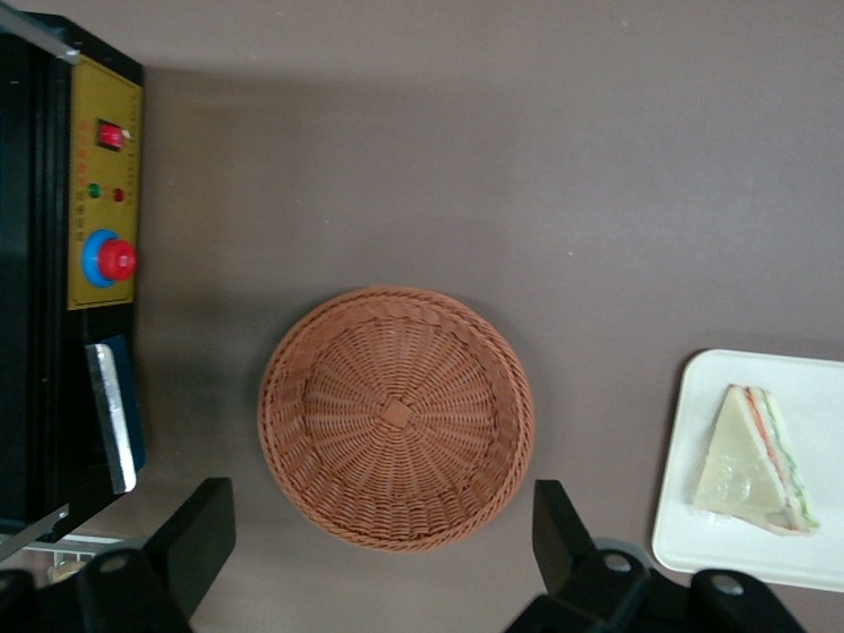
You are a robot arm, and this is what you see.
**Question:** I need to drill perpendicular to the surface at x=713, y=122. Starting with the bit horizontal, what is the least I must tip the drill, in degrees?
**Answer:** Approx. 90°

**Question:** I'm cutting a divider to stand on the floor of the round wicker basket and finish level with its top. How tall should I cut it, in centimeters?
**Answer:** Approx. 4.3 centimetres

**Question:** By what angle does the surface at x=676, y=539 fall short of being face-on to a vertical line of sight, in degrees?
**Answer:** Approx. 2°

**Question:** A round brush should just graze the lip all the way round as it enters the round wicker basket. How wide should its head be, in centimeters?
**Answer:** Approx. 27.3 centimetres

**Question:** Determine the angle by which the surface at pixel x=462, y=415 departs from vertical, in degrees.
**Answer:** Approx. 89°

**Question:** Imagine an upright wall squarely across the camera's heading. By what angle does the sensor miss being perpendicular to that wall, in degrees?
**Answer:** Approx. 9°

